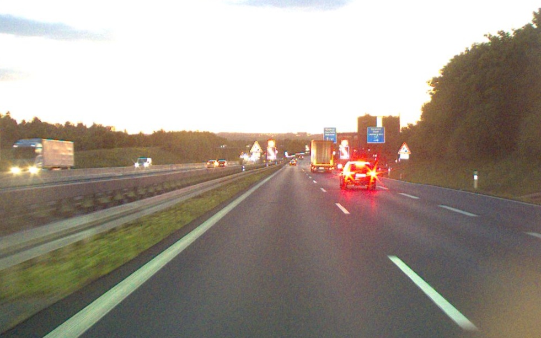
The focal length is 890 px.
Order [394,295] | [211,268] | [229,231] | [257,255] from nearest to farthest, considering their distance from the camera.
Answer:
[394,295] < [211,268] < [257,255] < [229,231]

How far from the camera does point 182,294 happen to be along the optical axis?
10.4 meters

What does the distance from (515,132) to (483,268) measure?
176ft

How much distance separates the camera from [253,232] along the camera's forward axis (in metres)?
18.9

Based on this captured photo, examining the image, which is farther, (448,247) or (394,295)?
(448,247)

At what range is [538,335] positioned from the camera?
793 centimetres

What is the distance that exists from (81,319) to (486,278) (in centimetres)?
546

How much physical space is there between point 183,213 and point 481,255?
37.8 ft

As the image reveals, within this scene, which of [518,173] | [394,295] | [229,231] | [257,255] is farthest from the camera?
[518,173]

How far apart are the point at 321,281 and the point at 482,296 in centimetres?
222

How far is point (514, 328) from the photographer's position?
8179 millimetres

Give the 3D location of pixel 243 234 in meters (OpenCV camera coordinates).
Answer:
(-0.56, 1.29, 18.42)

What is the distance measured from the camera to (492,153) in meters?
68.2

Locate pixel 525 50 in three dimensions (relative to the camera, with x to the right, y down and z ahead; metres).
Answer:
(19.46, -8.60, 66.94)

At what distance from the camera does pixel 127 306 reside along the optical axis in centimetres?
936

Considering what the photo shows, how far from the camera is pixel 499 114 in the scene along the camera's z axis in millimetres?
63845

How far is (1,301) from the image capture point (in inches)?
392

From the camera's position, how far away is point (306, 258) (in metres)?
14.1

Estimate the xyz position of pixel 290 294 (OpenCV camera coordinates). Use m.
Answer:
(0.24, 1.38, 10.25)

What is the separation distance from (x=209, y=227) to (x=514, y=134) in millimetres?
48861

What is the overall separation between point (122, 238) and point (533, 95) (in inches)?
2106

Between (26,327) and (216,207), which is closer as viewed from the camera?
(26,327)

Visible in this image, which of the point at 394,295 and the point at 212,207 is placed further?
the point at 212,207
